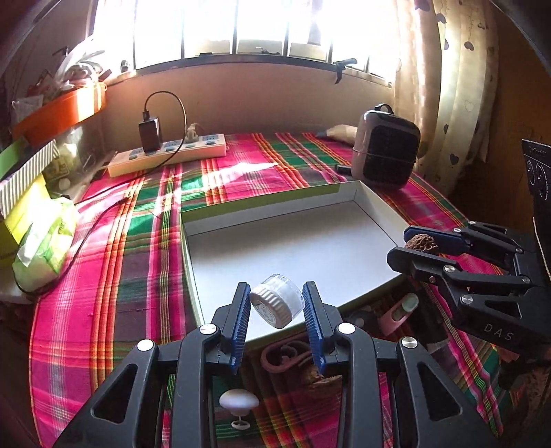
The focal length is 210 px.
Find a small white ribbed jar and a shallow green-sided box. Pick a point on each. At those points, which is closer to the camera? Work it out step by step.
Small white ribbed jar: pixel (277, 301), depth ≈ 10.0 cm
Shallow green-sided box: pixel (272, 200), depth ≈ 24.5 cm
Comparison: 10.0 < 24.5
Closer: small white ribbed jar
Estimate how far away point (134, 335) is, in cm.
13.9
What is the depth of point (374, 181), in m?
0.323
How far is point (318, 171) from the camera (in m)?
0.353
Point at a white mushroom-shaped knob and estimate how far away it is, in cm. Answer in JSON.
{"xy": [238, 402], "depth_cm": 9.9}
